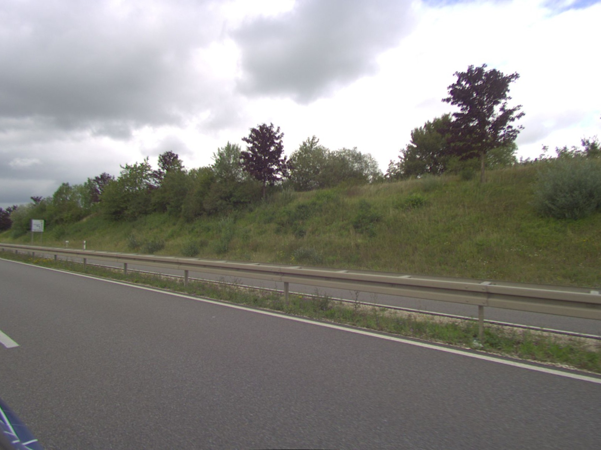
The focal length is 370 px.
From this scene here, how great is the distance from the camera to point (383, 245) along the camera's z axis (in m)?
22.2

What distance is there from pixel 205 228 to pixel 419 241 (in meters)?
21.8

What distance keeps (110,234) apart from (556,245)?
51305 millimetres

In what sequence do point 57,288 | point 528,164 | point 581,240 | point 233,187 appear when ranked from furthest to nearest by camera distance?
1. point 233,187
2. point 528,164
3. point 581,240
4. point 57,288

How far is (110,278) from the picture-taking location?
1278cm

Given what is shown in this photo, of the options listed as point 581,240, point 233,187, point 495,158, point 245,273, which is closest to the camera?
point 245,273

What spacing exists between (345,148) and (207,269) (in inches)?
1408

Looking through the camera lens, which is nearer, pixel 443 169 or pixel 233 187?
pixel 443 169

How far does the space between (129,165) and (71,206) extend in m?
25.6

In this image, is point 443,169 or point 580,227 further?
point 443,169

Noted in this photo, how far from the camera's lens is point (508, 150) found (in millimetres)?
30456

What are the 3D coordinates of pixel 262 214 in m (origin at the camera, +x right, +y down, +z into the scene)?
(-3.50, -0.98, 34.73)

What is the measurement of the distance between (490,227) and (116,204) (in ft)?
159

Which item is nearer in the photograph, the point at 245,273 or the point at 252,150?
the point at 245,273

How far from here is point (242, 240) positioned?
30.6m

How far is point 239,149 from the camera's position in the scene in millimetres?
42637

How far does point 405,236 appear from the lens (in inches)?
864

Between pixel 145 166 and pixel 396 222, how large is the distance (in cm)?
4444

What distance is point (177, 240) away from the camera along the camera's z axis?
3747 cm

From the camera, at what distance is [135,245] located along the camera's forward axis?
133 feet

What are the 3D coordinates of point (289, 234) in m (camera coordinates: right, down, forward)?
(-0.88, 0.72, 28.63)

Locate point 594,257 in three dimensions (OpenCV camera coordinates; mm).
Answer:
(12169, 1309, 15669)

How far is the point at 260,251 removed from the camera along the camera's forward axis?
28311 millimetres
